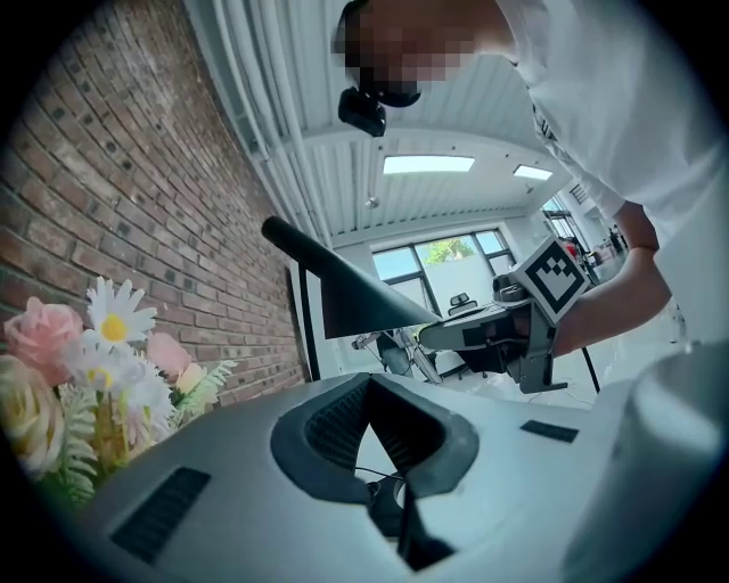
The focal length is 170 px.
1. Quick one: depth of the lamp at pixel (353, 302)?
19.9 centimeters.
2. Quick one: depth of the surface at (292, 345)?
132.2 centimeters.
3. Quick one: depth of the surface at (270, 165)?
118.2 centimeters.
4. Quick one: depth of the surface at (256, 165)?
118.9 centimeters.
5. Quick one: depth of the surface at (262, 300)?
102.3 centimeters.
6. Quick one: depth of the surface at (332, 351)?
141.1 centimeters.
